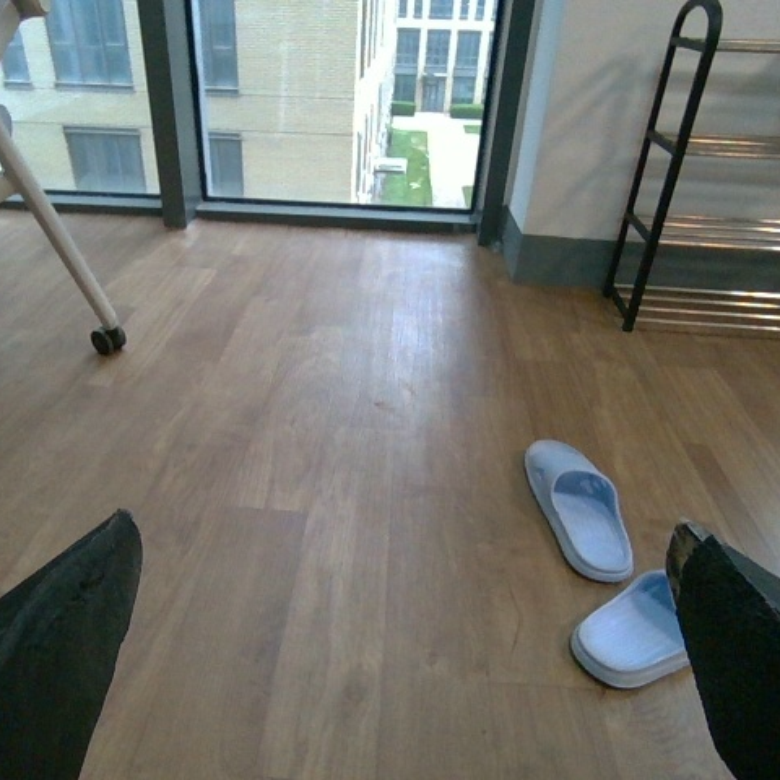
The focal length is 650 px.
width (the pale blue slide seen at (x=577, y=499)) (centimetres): 9
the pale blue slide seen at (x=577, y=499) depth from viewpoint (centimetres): 81
